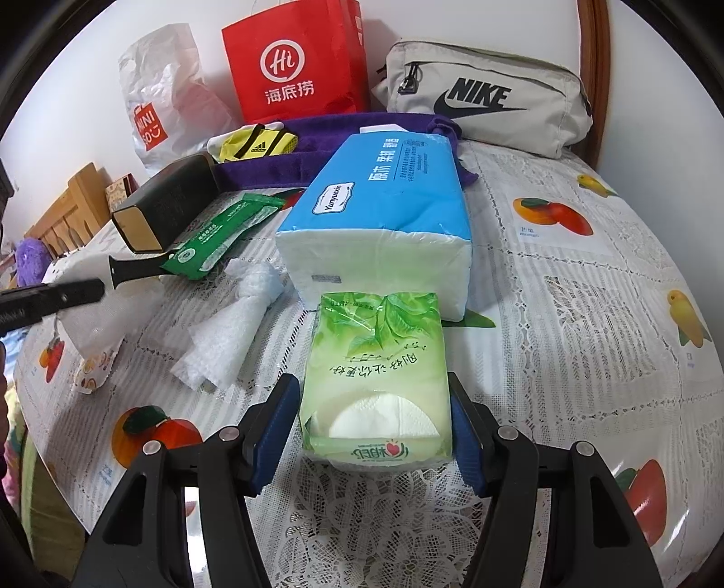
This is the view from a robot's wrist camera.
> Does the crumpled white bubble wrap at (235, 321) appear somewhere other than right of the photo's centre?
Yes
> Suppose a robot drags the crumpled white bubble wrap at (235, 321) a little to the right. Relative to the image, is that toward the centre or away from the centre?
Toward the centre
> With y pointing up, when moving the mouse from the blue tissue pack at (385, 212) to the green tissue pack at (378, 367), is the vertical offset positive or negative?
Negative
